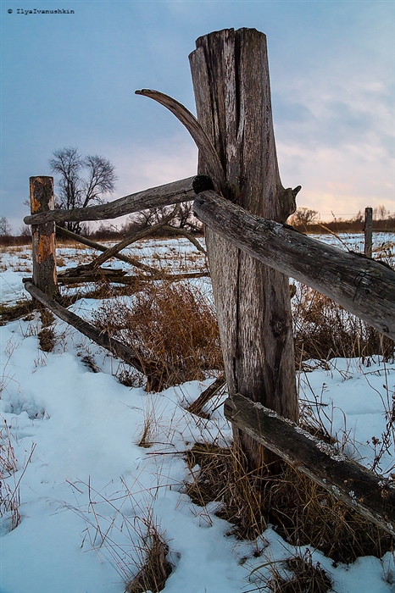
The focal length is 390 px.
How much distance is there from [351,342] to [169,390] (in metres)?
2.00

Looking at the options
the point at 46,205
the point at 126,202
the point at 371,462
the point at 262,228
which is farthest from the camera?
the point at 46,205

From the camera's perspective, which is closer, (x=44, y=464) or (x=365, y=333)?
(x=44, y=464)

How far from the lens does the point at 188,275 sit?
196 inches

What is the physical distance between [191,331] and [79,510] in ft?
6.41

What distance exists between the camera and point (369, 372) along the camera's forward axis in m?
3.11

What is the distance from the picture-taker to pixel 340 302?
112 centimetres

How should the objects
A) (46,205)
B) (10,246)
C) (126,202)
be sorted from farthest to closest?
(10,246) > (46,205) > (126,202)

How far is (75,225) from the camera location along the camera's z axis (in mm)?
30797

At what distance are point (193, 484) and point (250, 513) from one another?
1.11ft

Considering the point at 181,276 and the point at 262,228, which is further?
the point at 181,276

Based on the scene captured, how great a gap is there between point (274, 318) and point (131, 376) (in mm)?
1977

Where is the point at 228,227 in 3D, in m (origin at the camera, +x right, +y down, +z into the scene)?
(0.12, -0.28, 1.56)

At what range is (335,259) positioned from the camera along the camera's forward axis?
1.15 meters

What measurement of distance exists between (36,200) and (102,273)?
4.05ft

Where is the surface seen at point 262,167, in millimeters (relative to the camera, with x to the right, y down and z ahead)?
(302, -603, 1806)

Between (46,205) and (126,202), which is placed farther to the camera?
(46,205)

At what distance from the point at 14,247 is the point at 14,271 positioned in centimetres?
745

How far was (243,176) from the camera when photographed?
1808mm

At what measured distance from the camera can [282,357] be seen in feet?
6.29

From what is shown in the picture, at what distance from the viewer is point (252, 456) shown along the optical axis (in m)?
1.98

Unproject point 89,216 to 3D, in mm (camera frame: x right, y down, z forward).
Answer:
(-945, -701, 3387)

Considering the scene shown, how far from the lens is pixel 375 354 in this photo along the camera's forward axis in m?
3.83
